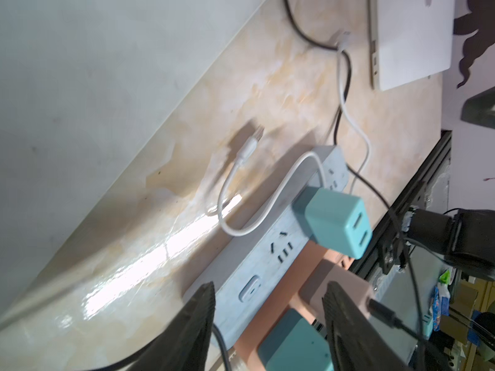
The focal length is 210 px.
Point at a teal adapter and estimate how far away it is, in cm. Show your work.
Location: (331, 215)
Opposite edges: (293, 204), (371, 233)
Size in the image = sqrt((371 - 293)^2 + (233 - 204)^2) = 83 px
True size: about 5.9 cm
Distance from the camera = focal length * true size / size in the image = 210 * 5.9 / 83 = 14.9 cm
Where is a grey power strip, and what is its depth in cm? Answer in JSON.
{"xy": [249, 267], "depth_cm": 14.3}
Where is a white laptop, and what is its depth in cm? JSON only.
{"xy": [410, 25], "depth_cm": 28.6}
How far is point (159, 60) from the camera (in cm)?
10.3
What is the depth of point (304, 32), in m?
0.180
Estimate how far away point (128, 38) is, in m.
0.095
